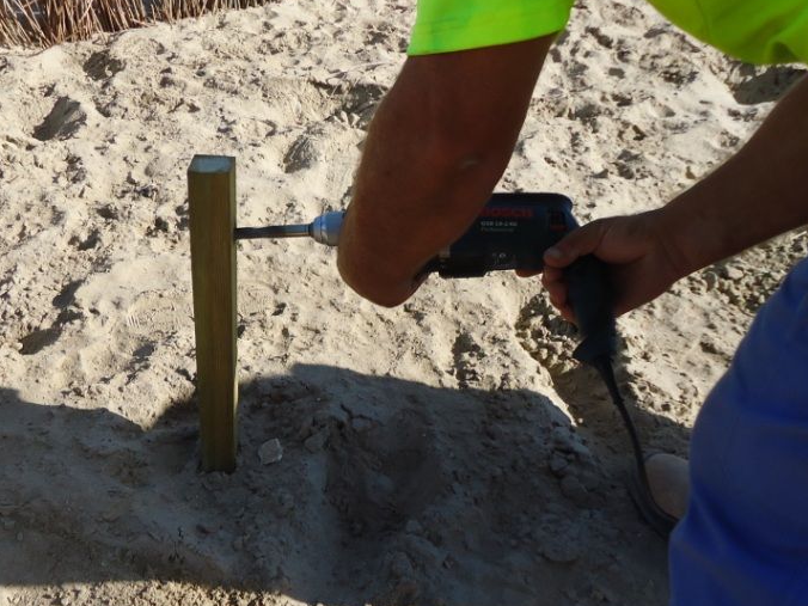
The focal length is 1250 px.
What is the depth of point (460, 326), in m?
1.937
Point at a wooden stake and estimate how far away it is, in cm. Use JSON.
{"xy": [214, 305], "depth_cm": 151.4}
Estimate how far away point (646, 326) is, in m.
1.953
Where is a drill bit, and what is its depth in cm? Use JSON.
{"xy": [298, 231], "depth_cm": 144.5}
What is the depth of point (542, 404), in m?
1.800
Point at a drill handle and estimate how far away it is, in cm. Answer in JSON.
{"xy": [592, 307], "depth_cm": 134.4}
